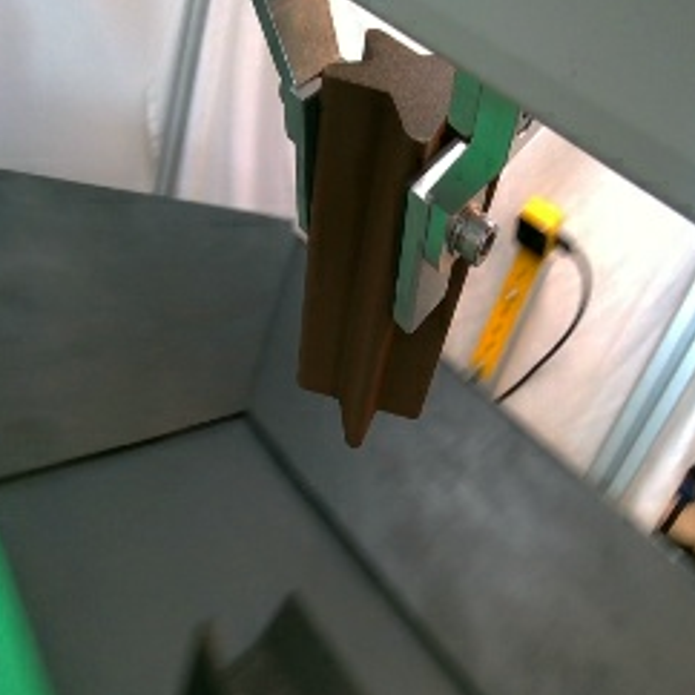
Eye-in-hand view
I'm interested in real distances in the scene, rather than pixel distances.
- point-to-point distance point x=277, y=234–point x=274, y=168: 0.223 m.
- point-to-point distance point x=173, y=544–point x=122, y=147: 0.820 m.
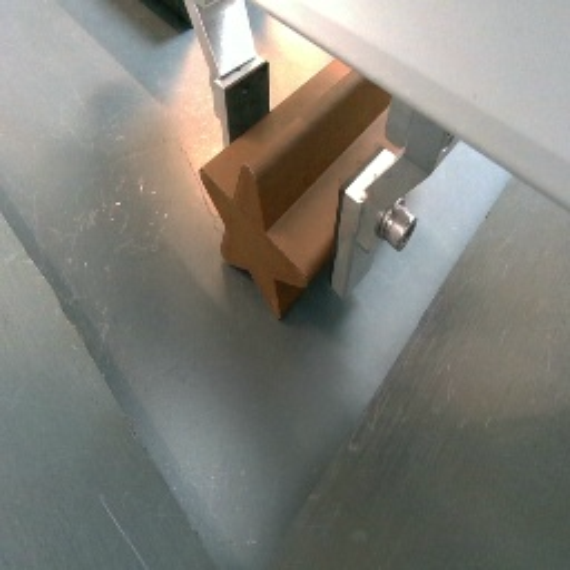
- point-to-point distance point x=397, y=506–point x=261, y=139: 0.107 m.
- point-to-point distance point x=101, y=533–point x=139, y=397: 0.045 m.
